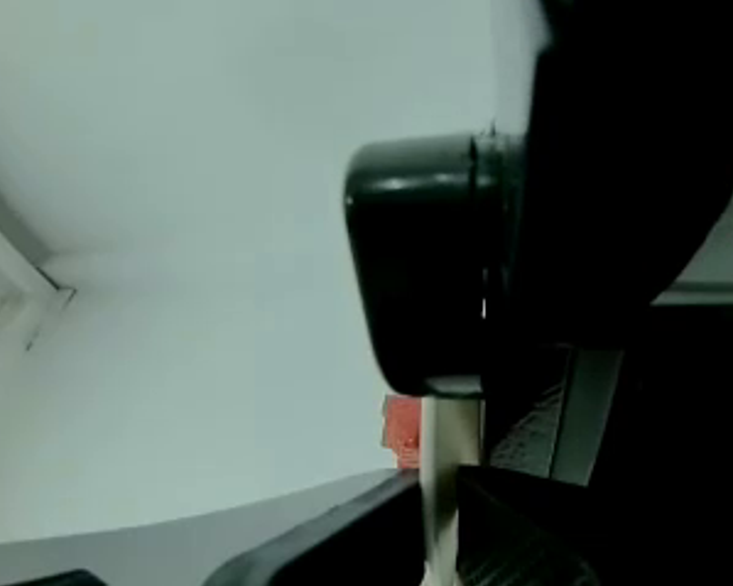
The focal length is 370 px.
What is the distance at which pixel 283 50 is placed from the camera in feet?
1.949

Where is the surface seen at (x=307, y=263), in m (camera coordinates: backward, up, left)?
(-1.000, 0.077, 0.157)

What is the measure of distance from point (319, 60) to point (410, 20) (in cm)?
17.1

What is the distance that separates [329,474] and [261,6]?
0.870 meters

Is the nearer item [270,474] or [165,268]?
[270,474]

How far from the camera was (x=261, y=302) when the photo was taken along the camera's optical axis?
105.3cm

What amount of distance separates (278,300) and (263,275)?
0.092 metres

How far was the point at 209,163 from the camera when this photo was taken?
81.7 centimetres

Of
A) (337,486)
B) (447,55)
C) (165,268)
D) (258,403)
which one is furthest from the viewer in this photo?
(165,268)

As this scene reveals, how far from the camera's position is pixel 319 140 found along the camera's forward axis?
72.1cm

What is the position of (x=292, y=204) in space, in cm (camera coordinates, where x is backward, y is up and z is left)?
(-86.0, 20.2, 17.3)

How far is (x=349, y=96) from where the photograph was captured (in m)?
0.637

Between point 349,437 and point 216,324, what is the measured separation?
0.524 metres

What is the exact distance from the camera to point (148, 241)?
42.36 inches

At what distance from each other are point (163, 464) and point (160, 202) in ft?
2.126

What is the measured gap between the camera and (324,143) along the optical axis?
723 mm

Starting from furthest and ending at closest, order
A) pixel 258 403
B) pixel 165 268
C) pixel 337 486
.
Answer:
1. pixel 165 268
2. pixel 258 403
3. pixel 337 486

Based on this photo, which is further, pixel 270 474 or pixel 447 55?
pixel 270 474

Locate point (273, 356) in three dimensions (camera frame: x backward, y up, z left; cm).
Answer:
(-93.5, -15.7, 23.4)

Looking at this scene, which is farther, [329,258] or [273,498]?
[329,258]

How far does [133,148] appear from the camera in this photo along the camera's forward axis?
32.45 inches

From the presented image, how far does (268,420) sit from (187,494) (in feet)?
0.846

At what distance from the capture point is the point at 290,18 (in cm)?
54.7
